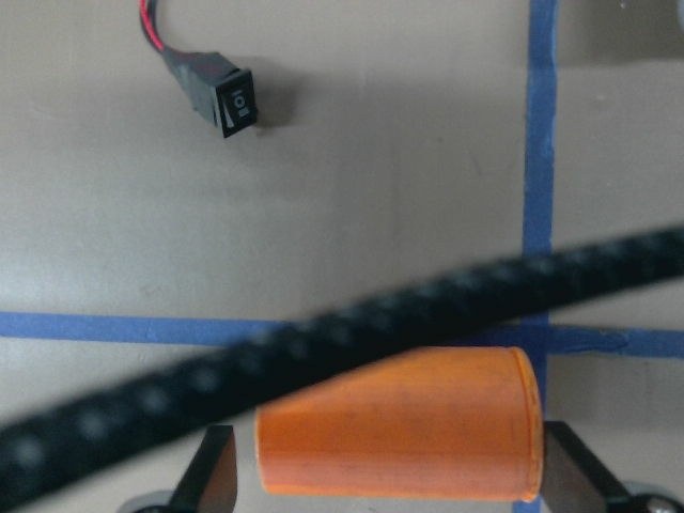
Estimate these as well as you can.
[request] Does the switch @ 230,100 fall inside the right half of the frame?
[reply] no
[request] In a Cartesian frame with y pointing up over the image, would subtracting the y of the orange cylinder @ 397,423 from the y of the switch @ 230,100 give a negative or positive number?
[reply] positive
